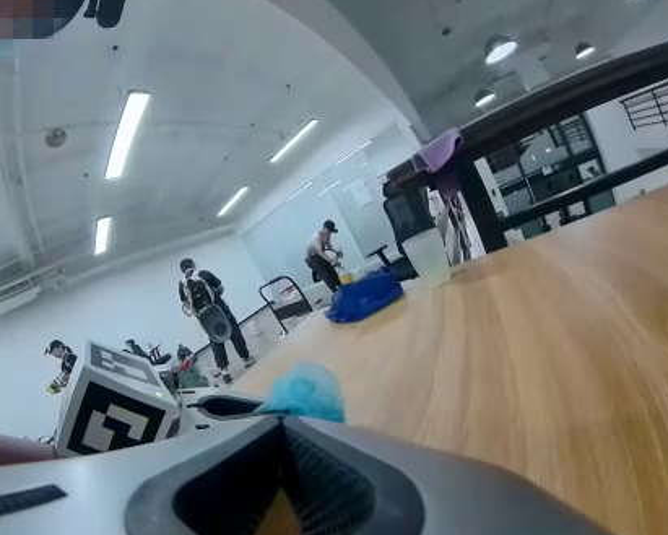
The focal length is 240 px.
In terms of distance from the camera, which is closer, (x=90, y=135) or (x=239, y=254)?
(x=90, y=135)

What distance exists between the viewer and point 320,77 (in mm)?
3904

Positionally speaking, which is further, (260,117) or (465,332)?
(260,117)

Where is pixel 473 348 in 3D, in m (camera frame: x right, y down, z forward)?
(0.160, 0.087, 0.258)

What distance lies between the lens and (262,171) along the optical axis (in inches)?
237.62

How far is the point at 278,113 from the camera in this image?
4.48 m

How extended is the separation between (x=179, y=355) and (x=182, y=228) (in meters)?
3.14

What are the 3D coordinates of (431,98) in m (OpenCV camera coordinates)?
(2.648, -4.337, 5.752)

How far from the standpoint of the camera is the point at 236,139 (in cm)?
441.7

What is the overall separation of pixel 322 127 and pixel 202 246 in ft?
13.71

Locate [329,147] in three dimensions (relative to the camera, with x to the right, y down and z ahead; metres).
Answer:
(-0.041, -2.659, 5.254)

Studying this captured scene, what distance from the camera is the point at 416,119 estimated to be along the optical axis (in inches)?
167.73

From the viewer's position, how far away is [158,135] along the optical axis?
296.5 centimetres

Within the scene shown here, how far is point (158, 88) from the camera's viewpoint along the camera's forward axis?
227.0 cm

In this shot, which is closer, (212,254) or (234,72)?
(234,72)

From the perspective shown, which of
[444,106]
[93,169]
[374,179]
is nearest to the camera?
[93,169]

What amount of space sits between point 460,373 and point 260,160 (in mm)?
6501

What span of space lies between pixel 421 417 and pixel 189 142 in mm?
4843

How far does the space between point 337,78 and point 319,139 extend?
1414 millimetres

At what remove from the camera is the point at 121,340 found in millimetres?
3645

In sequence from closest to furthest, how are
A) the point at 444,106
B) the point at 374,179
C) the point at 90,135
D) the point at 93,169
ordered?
the point at 90,135
the point at 93,169
the point at 374,179
the point at 444,106

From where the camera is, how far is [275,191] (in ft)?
19.94

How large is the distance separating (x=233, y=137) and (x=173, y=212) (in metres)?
2.46
